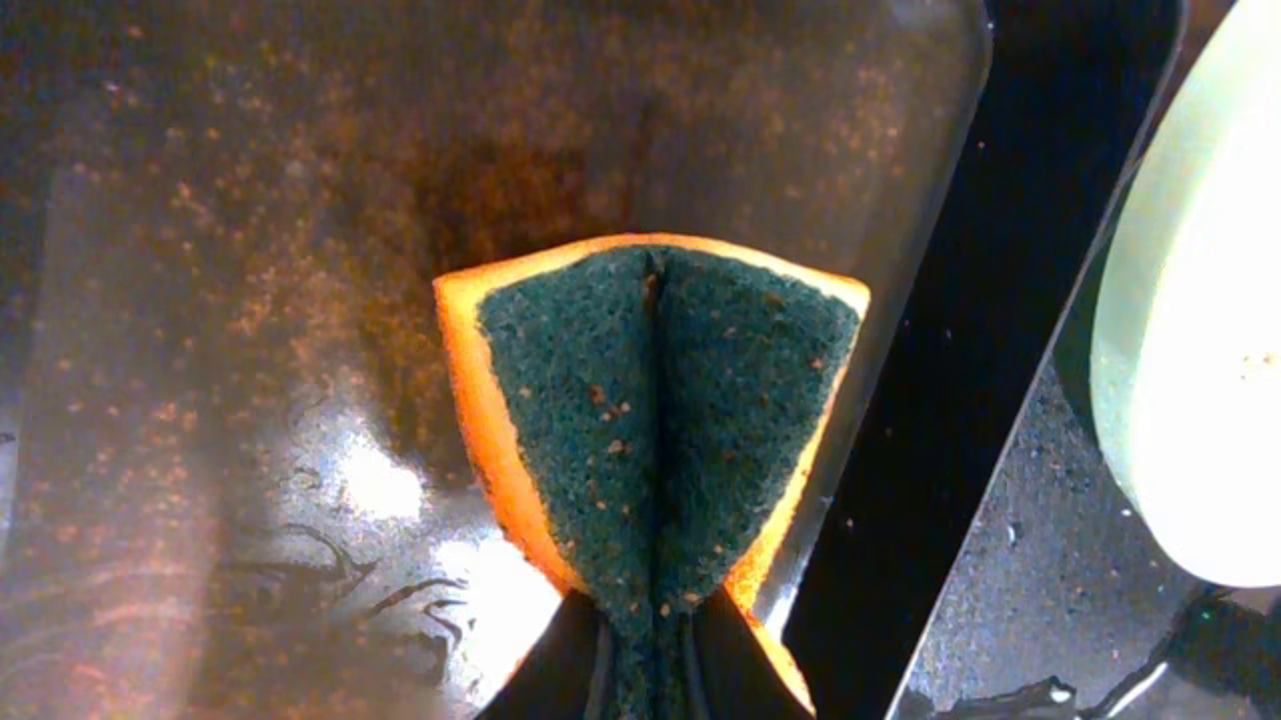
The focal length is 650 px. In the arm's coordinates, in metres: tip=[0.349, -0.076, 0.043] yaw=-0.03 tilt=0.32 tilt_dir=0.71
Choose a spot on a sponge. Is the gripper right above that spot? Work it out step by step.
Sponge: at (629, 463)
Where the gripper would land: (637, 591)
Error right in the image ~ -0.004 m
Error up in the image ~ 0.024 m
Image right, in the arm's axes = (cos(yaw), sin(yaw)) = (cos(-0.03), sin(-0.03)) = (1.000, -0.030)
Image up, in the arm's axes = (-sin(yaw), cos(yaw)) = (0.030, 1.000)
Move = error right * image right + error up * image up = -0.004 * (1.000, -0.030) + 0.024 * (0.030, 1.000) = (-0.003, 0.024) m
Target = tip + move = (0.349, -0.076) + (-0.003, 0.024) = (0.346, -0.052) m
Length of the move = sqrt((-0.003)**2 + 0.024**2) = 0.024 m
Lined up (within 0.02 m)? 0.024 >= 0.02, so no
